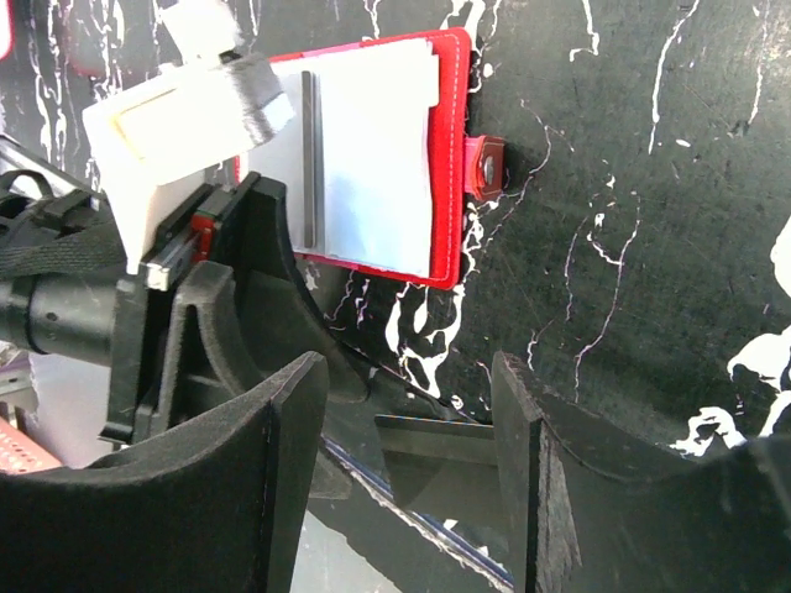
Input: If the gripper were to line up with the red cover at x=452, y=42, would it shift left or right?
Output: right
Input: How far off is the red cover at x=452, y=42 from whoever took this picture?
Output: 209 mm
